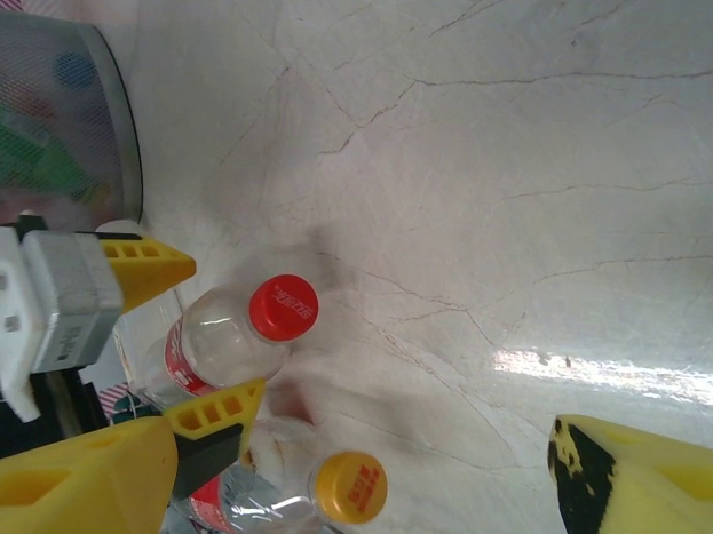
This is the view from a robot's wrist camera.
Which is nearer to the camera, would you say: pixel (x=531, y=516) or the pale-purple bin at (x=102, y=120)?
Pixel (x=531, y=516)

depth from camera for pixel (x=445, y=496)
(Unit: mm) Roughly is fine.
205 millimetres

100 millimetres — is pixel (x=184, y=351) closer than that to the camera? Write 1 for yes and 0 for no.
0

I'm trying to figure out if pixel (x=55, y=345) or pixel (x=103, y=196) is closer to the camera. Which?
Pixel (x=55, y=345)

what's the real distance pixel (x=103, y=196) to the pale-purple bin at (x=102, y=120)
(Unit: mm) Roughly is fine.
67 millimetres

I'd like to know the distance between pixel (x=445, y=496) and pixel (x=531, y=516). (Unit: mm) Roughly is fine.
45 millimetres

